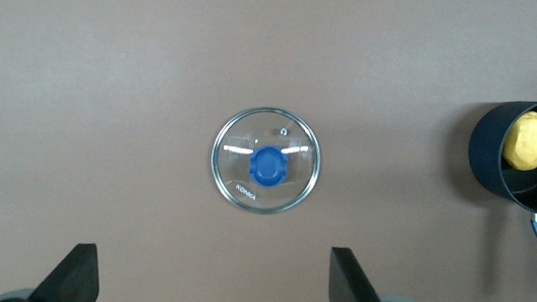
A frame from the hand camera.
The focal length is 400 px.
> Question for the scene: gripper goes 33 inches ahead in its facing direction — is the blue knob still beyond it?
No
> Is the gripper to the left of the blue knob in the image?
Yes
